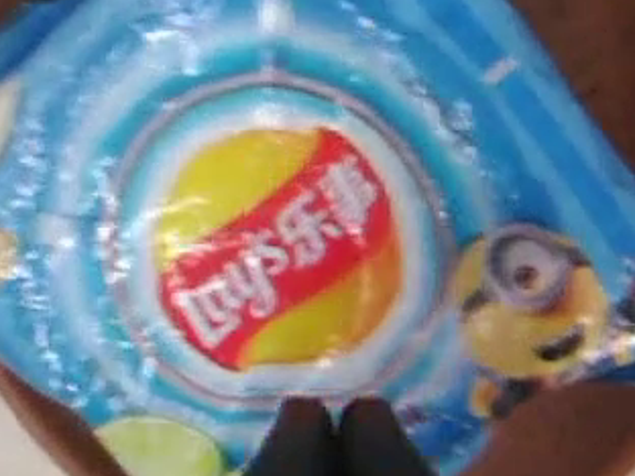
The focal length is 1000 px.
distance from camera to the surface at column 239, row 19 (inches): 5.9
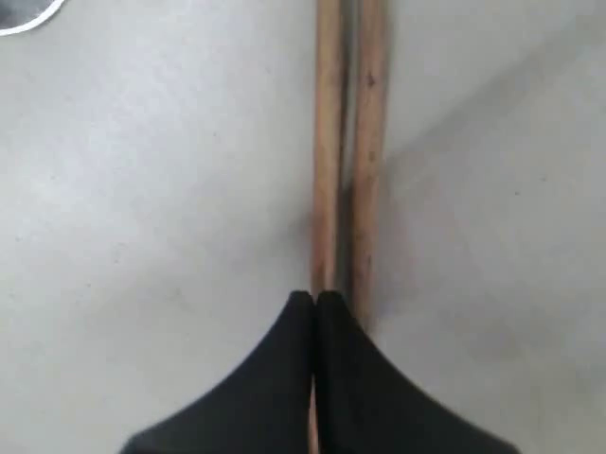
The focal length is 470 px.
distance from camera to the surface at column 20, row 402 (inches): 6.5
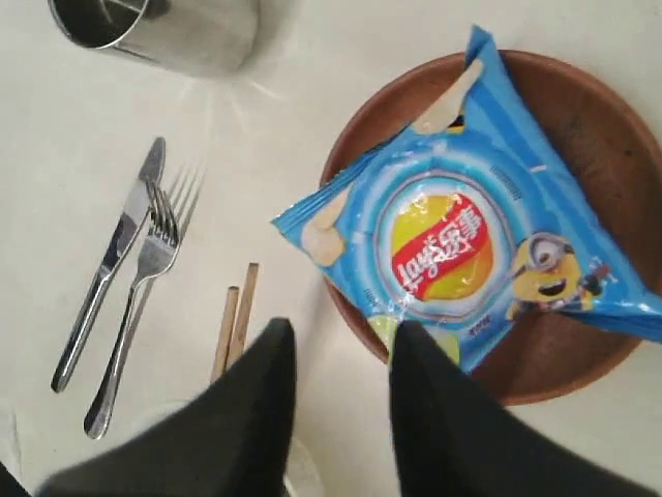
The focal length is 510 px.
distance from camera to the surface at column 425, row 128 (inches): 7.7
